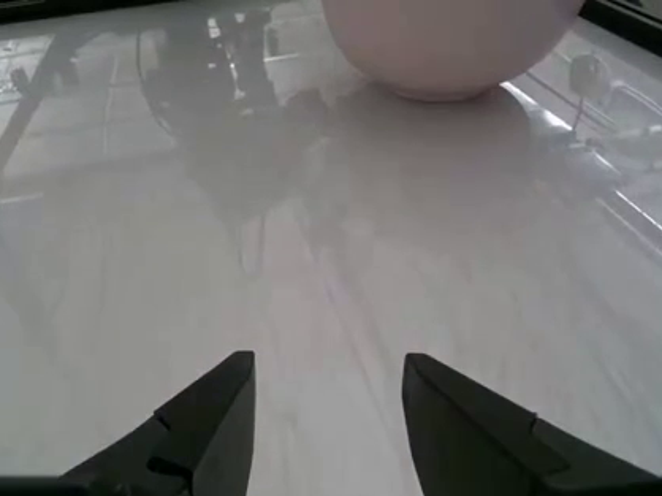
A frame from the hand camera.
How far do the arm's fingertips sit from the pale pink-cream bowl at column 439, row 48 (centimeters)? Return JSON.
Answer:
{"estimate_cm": 27.6}
